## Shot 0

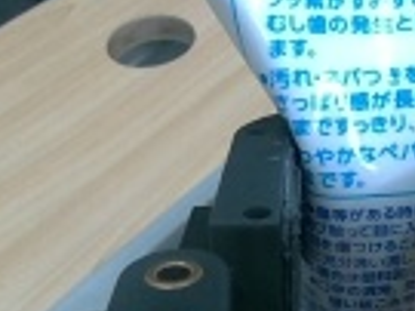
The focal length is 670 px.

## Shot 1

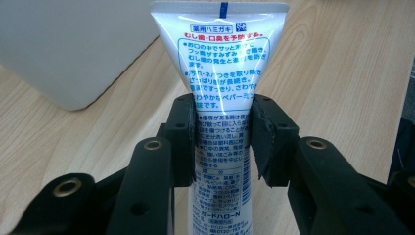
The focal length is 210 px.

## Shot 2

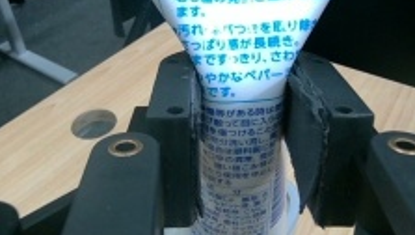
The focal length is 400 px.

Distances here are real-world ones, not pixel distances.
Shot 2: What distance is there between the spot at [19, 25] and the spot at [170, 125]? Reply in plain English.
Estimated: 222.3 cm.
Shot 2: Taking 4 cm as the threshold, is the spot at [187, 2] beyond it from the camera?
yes
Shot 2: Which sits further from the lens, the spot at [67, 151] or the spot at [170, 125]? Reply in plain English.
It would be the spot at [67, 151].
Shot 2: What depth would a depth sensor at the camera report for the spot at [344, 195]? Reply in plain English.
I'd say 8.6 cm.
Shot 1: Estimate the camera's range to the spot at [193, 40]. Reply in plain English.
About 9.4 cm from the camera.
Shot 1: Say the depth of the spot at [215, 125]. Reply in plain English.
10.0 cm or so.
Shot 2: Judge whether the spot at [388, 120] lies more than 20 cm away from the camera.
yes
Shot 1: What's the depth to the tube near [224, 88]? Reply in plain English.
9.7 cm from the camera.
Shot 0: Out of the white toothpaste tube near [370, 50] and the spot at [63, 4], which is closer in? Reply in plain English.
The white toothpaste tube near [370, 50] is closer to the camera.
